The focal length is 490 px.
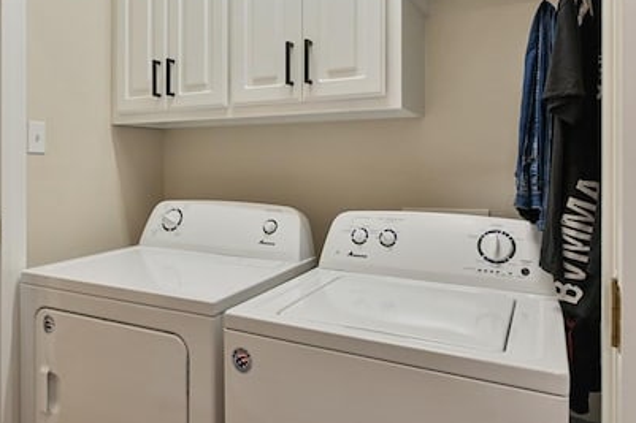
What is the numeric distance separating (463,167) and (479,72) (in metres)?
0.35

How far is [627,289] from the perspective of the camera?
557 millimetres

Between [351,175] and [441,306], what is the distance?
80cm

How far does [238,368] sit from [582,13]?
1.30 meters

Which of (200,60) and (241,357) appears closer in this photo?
(241,357)

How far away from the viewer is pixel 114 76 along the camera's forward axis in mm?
2010

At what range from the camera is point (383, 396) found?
3.53ft

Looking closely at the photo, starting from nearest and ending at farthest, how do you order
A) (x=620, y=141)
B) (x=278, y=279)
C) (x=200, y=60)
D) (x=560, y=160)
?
1. (x=620, y=141)
2. (x=560, y=160)
3. (x=278, y=279)
4. (x=200, y=60)

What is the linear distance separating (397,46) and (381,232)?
0.61 metres

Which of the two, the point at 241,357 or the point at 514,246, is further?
the point at 514,246

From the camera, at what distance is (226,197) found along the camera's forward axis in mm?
2254

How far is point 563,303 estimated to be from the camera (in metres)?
1.39

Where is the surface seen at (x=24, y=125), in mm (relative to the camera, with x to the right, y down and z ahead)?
(-969, -282, 1532)

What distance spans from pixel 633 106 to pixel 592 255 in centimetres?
86

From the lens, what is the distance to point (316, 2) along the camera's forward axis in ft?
5.54

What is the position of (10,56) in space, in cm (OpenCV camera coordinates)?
(-98, -49, 145)

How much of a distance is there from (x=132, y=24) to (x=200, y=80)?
1.40 feet

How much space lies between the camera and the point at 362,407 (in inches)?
43.1

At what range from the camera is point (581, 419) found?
1555 mm

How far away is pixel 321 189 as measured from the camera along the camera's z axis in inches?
82.3

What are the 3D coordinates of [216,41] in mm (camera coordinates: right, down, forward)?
(-399, -666, 1856)

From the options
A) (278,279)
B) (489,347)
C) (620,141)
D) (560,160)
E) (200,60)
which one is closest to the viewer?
(620,141)

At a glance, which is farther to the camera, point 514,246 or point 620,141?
point 514,246
